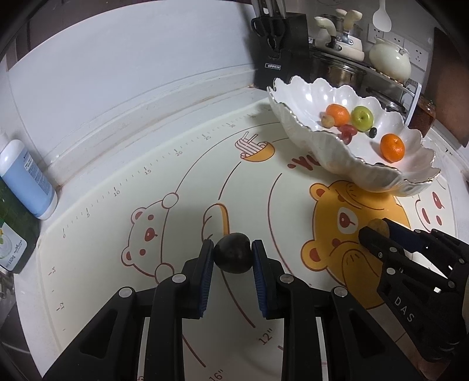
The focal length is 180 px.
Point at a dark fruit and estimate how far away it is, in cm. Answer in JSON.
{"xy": [233, 256], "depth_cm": 10.7}
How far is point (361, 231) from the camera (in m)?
0.137
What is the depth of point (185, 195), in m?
0.185
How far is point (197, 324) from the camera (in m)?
0.109
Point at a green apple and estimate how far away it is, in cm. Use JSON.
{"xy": [362, 118], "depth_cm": 23.4}
